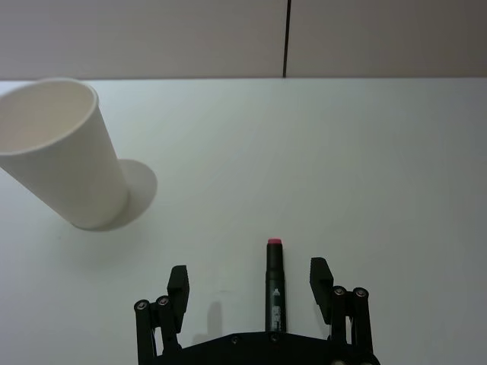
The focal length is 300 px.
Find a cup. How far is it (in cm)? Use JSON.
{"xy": [56, 148], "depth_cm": 21.3}
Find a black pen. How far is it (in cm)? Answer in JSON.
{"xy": [275, 273], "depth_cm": 27.1}
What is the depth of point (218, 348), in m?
0.11
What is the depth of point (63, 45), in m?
0.44
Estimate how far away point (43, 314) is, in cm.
27.4
